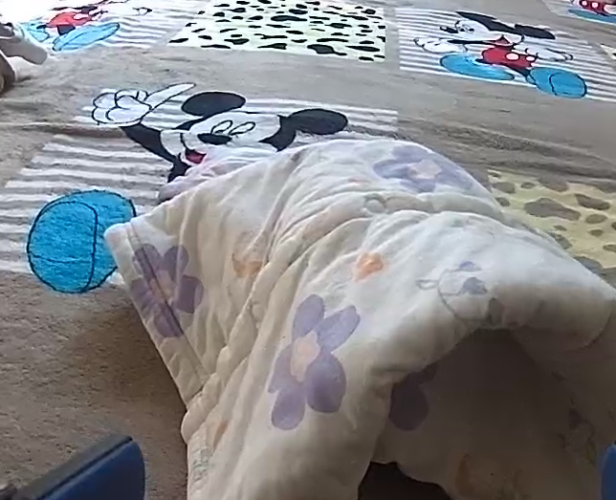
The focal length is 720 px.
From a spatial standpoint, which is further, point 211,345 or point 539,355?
point 211,345

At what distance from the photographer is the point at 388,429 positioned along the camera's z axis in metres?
0.293

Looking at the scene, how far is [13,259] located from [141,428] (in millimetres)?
177

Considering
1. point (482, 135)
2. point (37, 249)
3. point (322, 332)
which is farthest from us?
point (482, 135)

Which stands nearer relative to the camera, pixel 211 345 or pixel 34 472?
pixel 34 472

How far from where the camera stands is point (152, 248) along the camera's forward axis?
386mm

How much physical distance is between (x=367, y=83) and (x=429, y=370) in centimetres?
52.0

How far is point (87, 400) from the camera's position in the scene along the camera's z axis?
35.0 cm

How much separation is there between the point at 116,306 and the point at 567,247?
32.9 cm

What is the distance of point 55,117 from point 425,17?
2.080 ft

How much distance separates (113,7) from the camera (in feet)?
3.362

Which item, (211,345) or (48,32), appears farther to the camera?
(48,32)

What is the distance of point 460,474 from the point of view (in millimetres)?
302

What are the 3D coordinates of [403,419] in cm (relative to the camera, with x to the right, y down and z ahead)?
(4.0, 7.2, 29.6)

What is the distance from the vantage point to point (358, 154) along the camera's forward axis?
1.261 ft

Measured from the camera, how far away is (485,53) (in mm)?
918

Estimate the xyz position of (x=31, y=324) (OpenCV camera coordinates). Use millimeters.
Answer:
(-162, 42, 393)

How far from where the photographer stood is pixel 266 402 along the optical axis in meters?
0.261

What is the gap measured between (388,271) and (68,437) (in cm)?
18.3

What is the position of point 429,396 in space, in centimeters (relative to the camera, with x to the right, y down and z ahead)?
(5.3, 6.4, 30.3)

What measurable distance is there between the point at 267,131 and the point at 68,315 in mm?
289

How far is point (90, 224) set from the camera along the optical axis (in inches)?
19.29

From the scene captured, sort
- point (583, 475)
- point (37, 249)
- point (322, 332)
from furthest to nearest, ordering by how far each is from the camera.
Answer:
point (37, 249)
point (583, 475)
point (322, 332)
